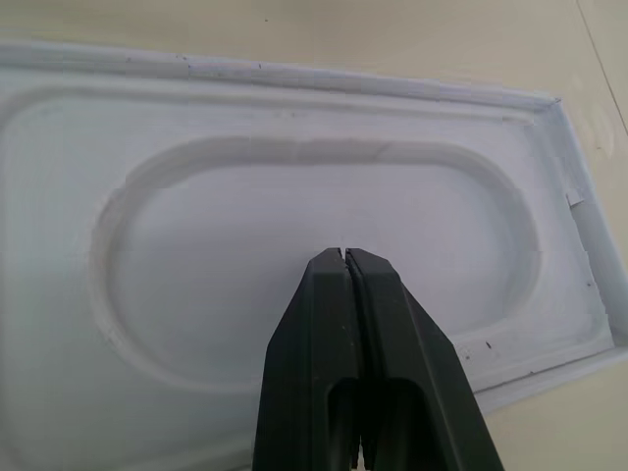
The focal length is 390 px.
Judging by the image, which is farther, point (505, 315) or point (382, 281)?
point (505, 315)

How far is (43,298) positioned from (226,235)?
0.131 feet

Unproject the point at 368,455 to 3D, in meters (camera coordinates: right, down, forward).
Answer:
(0.010, 0.037, 0.064)

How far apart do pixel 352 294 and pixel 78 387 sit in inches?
2.26

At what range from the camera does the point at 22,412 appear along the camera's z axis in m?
0.073

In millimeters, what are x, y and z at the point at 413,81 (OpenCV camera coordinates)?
(33, -49, 123)

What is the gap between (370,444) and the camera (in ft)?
0.208

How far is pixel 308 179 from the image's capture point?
0.351 ft

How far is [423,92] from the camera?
126mm

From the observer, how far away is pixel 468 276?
0.385ft

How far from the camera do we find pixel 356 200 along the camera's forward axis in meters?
0.110

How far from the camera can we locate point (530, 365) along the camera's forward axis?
11.3cm

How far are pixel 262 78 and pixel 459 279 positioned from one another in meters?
0.081

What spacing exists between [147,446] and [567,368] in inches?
4.70

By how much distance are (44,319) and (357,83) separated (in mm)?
99

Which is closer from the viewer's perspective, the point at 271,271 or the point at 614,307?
the point at 271,271

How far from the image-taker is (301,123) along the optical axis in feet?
0.349

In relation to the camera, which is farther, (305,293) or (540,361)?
(540,361)

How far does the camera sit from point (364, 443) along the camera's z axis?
2.52 inches

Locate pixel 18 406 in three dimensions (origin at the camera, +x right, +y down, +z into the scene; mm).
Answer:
(-56, 33, 74)
